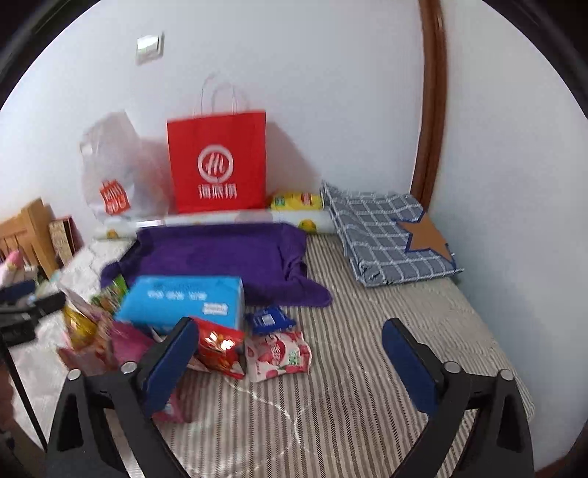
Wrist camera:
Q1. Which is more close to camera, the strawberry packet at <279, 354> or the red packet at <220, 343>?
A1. The red packet.

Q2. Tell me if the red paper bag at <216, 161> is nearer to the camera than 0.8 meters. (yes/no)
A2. Yes.

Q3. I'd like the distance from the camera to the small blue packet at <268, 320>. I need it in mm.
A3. 273 millimeters.

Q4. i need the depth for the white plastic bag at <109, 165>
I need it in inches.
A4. 14.6 inches.

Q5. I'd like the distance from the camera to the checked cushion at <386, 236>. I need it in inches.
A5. 17.7 inches.

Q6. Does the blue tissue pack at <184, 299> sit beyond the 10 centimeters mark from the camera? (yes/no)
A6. Yes.

